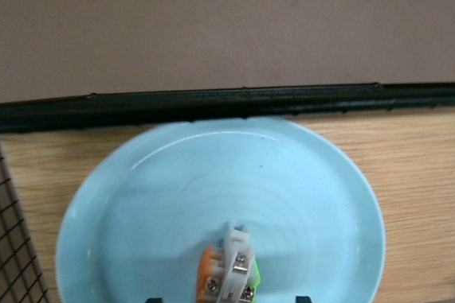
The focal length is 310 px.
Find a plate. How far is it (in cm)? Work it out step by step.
Location: (162, 198)
Endpoints: (56, 249), (384, 249)
Apparent size = 384 − 56 = 328 px
Actual size ≈ 18.5 cm
Distance from the camera = focal length × actual size / apparent size = 310 × 18.5 / 328 = 17.5 cm
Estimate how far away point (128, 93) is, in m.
0.298
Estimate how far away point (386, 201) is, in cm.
20.0
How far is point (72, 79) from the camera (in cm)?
29.0
